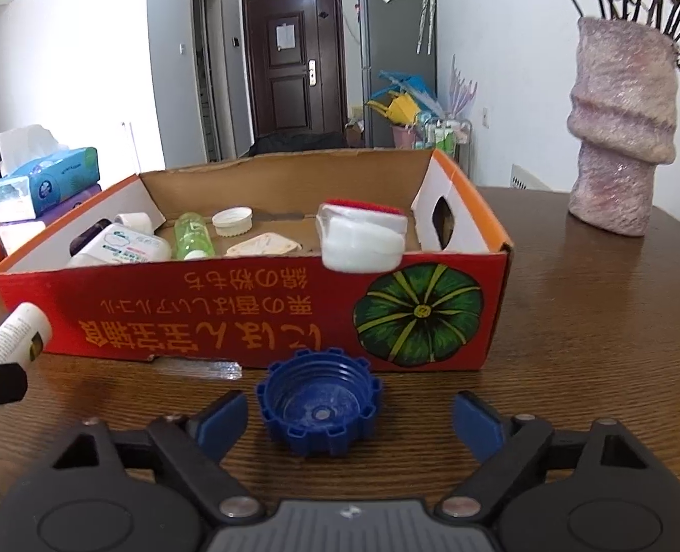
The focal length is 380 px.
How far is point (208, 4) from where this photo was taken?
3.00 m

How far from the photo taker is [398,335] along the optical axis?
173 mm

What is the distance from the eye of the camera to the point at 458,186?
246 millimetres

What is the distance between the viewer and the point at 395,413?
165 millimetres

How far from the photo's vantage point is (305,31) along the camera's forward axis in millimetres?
3727

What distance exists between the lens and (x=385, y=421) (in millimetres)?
162

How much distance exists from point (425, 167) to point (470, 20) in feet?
5.92

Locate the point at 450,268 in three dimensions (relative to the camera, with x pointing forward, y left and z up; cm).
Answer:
(15.2, -4.6, 0.4)

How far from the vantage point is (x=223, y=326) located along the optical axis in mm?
179

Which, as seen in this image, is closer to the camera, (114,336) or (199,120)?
(114,336)

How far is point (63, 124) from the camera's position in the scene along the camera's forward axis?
2.21 metres

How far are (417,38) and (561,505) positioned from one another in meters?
2.97

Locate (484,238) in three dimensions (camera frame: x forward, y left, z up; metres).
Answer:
(0.174, -0.070, 0.019)

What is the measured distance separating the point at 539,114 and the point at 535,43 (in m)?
0.26

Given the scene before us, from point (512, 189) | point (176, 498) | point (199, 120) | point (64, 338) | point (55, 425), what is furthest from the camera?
point (199, 120)

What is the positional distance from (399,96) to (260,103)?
249.7 cm

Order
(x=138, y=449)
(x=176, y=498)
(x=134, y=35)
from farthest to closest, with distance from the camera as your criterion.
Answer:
(x=134, y=35), (x=138, y=449), (x=176, y=498)

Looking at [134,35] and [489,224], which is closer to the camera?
[489,224]

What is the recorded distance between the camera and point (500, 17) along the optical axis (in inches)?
45.80

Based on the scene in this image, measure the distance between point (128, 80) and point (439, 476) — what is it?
2902mm

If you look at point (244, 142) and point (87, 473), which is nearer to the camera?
point (87, 473)

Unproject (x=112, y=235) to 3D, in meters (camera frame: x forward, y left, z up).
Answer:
(0.240, 0.167, 0.032)

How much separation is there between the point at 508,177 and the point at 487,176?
0.25m
